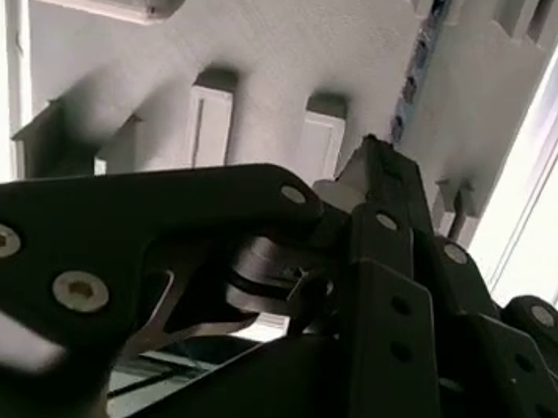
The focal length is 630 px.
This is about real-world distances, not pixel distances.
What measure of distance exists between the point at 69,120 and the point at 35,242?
0.214 meters

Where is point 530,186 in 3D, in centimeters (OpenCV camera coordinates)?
(11.6, -1.1, 27.8)

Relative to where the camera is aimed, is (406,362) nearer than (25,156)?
Yes

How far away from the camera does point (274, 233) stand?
0.360ft

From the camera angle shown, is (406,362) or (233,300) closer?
(406,362)

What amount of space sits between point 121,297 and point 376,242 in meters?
0.051

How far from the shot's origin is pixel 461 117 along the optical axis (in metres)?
0.261

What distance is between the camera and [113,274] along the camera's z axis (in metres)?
0.082

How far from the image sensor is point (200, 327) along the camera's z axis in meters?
0.112

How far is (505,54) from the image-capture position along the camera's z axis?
0.804ft

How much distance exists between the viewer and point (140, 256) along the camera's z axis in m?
0.087

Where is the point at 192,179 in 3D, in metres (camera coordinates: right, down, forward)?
(-0.014, -0.005, 0.108)

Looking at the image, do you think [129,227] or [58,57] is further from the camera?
[58,57]

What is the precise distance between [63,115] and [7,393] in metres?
0.225

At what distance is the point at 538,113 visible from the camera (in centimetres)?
26.1

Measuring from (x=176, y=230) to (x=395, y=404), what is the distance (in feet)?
0.137

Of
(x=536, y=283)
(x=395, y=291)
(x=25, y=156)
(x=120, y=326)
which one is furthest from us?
(x=536, y=283)

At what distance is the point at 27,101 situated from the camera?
288mm

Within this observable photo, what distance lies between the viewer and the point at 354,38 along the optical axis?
0.248 meters

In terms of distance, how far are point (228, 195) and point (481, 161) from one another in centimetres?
19.1

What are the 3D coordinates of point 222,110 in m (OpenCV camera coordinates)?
(-0.023, -0.040, 0.261)

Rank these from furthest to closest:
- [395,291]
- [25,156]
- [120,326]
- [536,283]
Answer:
[536,283]
[25,156]
[395,291]
[120,326]
